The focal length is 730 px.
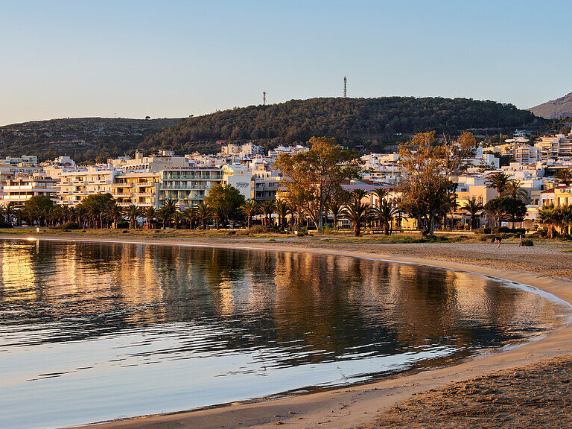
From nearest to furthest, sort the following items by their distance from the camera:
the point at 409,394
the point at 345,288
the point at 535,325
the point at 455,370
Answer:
1. the point at 409,394
2. the point at 455,370
3. the point at 535,325
4. the point at 345,288

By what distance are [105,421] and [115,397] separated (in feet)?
6.39

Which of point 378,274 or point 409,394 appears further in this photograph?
point 378,274

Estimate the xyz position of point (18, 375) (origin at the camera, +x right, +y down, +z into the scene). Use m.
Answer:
(-5.83, 3.52, 15.90)

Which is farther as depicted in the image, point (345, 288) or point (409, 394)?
point (345, 288)

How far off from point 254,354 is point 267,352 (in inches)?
19.1

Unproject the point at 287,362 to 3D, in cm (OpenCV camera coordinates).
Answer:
(2, 341, 1692)

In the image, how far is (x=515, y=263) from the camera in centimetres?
4603

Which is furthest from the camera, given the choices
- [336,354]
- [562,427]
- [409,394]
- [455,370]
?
[336,354]

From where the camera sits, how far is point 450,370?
593 inches

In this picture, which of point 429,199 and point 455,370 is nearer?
point 455,370

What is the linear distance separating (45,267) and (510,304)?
116 ft

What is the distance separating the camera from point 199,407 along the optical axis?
41.7 feet

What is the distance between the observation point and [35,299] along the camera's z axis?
3187cm

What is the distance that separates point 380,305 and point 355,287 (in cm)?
808

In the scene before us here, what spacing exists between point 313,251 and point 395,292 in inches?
1428

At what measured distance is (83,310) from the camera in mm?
27520

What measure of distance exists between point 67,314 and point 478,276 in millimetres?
24078

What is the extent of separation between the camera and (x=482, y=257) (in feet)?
173

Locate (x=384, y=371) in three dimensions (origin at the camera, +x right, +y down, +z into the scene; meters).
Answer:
(2.09, 3.33, 15.58)

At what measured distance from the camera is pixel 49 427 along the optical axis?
452 inches

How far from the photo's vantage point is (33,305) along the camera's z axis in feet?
96.6

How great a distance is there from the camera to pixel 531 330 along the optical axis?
2118 centimetres
